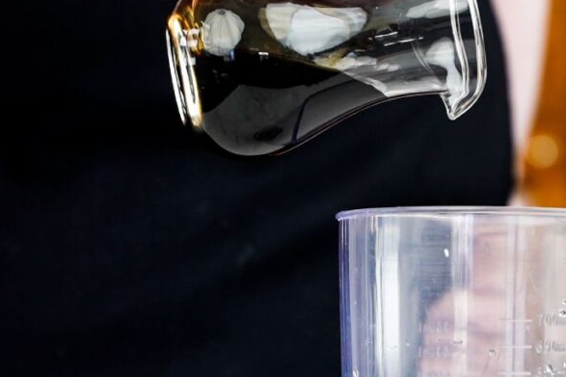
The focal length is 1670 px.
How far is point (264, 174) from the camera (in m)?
0.719
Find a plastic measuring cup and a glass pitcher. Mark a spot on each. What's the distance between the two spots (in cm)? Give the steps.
Plastic measuring cup: pixel (492, 336), depth ~ 50.2 cm
Glass pitcher: pixel (316, 48), depth ~ 50.9 cm
Difference in the image plane ~ 10.2 cm
Depth difference = 50.9 - 50.2 = 0.7 cm
Straight-line distance = sqrt(difference in the image plane**2 + depth difference**2) = sqrt(10.2**2 + 0.7**2) = 10.2 cm
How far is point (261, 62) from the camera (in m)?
0.504
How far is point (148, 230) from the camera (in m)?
0.690
